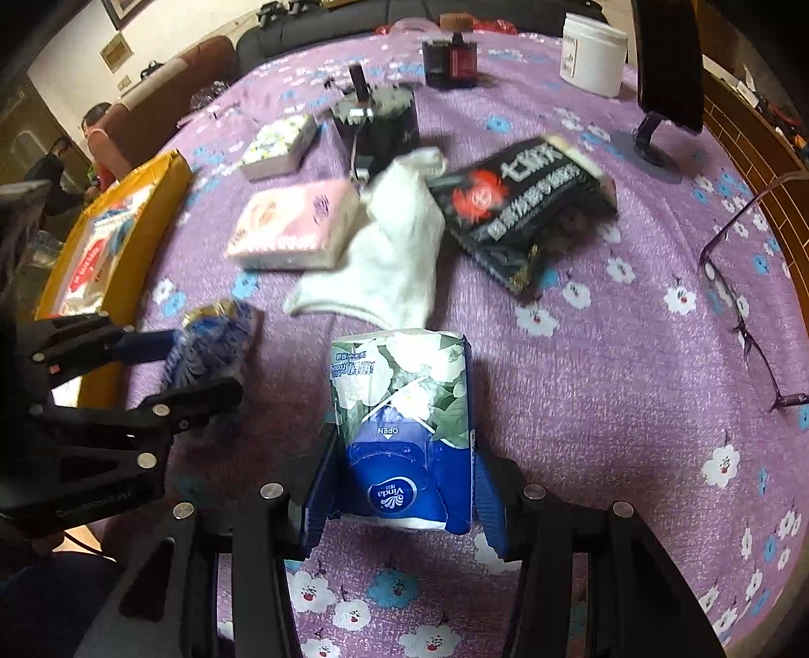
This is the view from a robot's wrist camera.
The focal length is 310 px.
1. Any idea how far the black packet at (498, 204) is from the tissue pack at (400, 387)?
The Euclidean distance from the black packet at (498, 204) to the tissue pack at (400, 387) measures 101mm.
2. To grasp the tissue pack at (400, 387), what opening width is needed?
Measured across, the tissue pack at (400, 387) comes to 48mm.
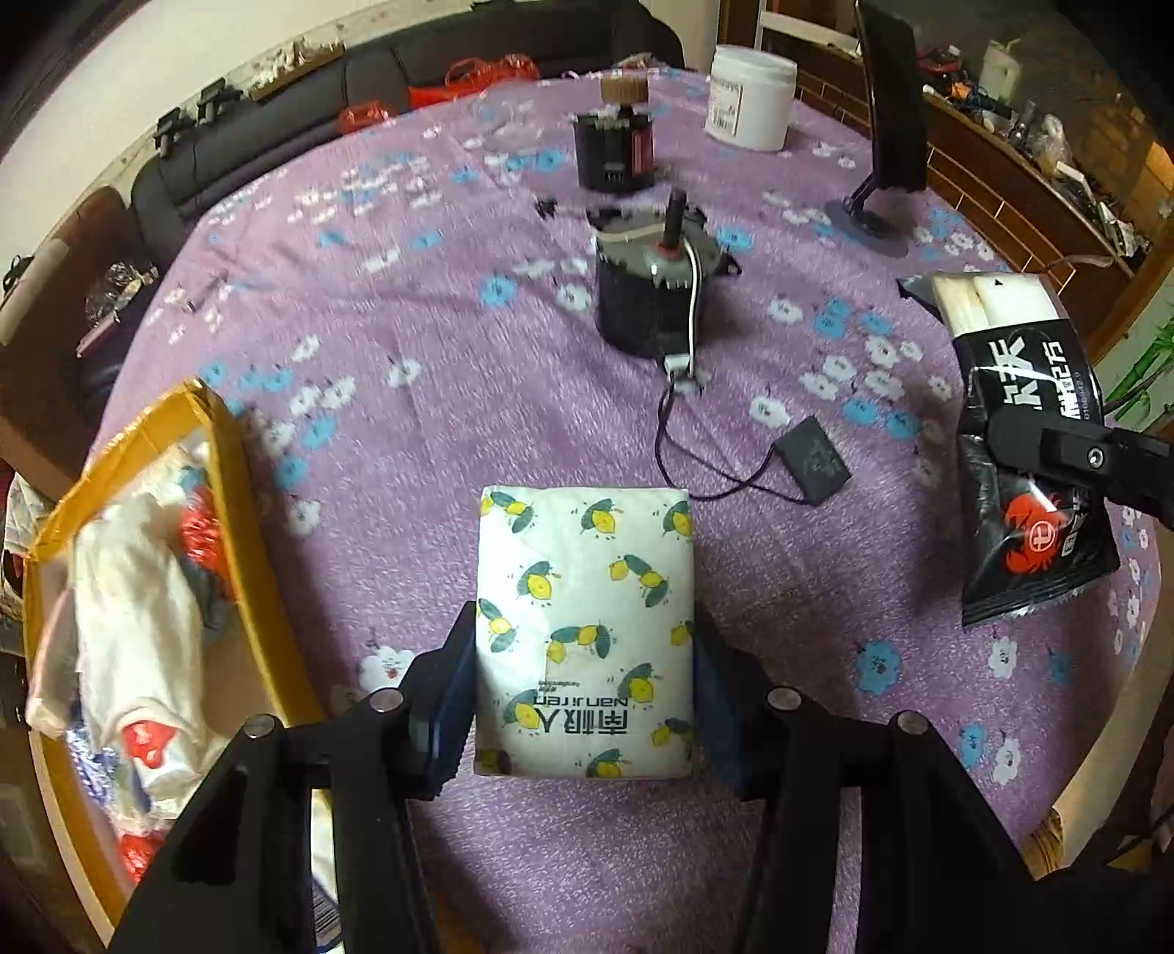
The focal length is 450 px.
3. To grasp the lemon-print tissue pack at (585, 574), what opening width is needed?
Measured across, the lemon-print tissue pack at (585, 574) comes to 50mm.
